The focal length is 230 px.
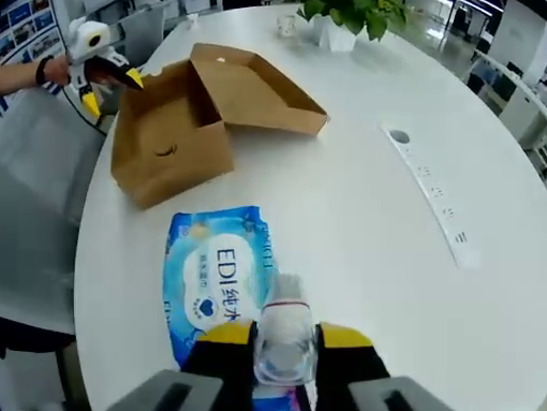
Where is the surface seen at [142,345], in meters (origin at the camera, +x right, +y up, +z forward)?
(-0.163, -0.165, 0.201)

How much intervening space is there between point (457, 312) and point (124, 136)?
1.843 ft

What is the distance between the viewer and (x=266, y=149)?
34.5cm

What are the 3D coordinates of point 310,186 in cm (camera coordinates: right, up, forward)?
(5.1, 2.7, 30.8)

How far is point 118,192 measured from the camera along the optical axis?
12.54 inches

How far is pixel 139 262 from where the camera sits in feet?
0.842

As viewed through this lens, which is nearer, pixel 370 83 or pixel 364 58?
pixel 370 83

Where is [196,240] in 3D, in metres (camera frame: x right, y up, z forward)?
(-0.081, -0.036, 0.226)

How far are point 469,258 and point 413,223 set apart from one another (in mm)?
116

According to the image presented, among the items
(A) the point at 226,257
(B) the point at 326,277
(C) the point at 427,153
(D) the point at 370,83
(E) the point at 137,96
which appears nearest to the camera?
(A) the point at 226,257

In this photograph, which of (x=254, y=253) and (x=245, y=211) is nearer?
(x=254, y=253)

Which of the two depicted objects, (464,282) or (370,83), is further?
(370,83)

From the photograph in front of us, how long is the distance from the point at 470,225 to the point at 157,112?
2.122 ft

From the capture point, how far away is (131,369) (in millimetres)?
182

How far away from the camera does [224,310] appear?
19.2 cm

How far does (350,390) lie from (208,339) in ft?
0.199

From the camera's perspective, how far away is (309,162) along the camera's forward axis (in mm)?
330

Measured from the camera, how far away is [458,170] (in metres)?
0.325

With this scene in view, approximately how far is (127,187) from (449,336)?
1.506 ft

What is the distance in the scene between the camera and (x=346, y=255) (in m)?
0.255

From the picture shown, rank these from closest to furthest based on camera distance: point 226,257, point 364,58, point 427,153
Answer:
point 226,257, point 427,153, point 364,58

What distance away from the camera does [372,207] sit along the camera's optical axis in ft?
0.941

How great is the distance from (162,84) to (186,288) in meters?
0.429
